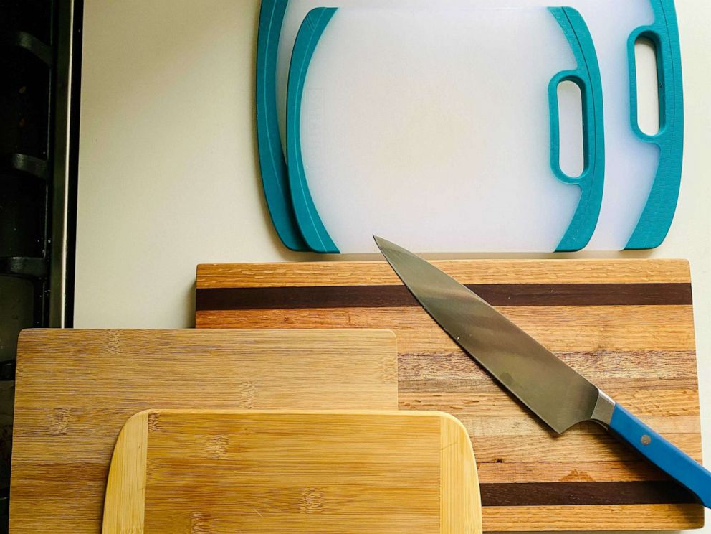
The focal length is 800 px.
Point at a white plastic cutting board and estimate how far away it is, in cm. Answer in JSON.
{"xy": [437, 130], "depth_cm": 58.7}
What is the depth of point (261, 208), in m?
0.60
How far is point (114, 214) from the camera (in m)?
0.60
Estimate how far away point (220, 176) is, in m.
0.60
